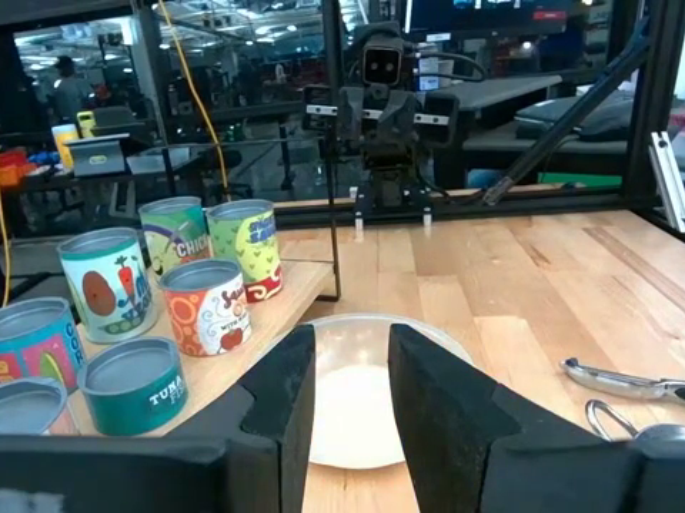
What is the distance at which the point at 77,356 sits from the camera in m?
0.33

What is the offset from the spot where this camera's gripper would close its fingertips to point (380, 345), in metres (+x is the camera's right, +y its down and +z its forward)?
(0.028, 0.052, 0.269)

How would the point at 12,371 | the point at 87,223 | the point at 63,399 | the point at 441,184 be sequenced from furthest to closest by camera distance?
the point at 87,223, the point at 441,184, the point at 12,371, the point at 63,399

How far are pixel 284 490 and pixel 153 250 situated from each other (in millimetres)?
434

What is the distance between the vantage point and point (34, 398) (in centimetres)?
22.9

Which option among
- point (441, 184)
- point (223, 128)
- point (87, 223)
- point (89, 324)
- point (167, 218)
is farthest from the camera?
point (223, 128)

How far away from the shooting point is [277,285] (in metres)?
0.44

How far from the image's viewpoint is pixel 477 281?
53.9 centimetres

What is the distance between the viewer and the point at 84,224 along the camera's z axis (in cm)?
328.4

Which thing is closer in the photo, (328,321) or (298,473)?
(298,473)

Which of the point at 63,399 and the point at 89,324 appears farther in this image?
the point at 89,324

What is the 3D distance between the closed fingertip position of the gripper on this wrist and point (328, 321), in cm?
27.5

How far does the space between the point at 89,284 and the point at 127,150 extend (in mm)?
1815

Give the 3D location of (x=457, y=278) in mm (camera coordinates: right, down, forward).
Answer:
(131, 26, 547)

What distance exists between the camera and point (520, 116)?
3.345ft

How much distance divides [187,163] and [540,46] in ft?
4.67

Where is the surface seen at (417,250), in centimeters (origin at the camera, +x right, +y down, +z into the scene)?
(10.1, -0.9, 64.2)

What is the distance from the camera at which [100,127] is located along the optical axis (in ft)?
6.83

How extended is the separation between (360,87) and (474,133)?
0.56 metres

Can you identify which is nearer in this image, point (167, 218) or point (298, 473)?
point (298, 473)

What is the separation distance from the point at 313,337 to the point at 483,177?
969 millimetres

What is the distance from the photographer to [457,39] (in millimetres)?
1040

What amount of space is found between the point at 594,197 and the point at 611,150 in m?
0.16

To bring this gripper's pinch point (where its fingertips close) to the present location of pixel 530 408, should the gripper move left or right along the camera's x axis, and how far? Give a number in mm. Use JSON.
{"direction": "right", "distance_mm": 25}

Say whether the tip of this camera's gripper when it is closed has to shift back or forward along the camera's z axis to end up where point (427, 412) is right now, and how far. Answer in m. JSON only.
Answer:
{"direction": "back", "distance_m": 0.030}

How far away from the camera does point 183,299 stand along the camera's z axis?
0.33 meters

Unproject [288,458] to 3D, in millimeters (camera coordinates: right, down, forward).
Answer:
(-8, 28, 64)
